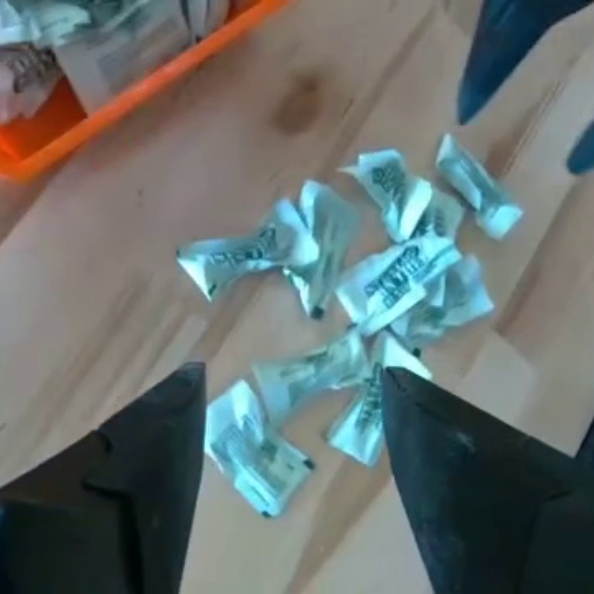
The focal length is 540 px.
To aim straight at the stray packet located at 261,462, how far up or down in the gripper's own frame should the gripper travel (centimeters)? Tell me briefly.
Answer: Approximately 9.4 cm down.
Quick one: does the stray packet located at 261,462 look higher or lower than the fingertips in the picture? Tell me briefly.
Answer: In the picture, the stray packet located at 261,462 appears lower than the fingertips.
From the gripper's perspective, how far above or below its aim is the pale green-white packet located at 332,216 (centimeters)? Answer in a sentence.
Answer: Moving 0.7 cm up aligns it.
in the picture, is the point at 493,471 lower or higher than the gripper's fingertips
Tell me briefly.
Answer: The point at 493,471 is lower in the picture.
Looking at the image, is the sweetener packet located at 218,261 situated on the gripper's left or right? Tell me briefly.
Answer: Confirmed: left.
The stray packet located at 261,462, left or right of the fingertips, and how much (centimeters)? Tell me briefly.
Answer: 0.7 cm left, approximately.
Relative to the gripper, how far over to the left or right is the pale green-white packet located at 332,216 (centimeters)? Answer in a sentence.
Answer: That's 2.7 cm right.
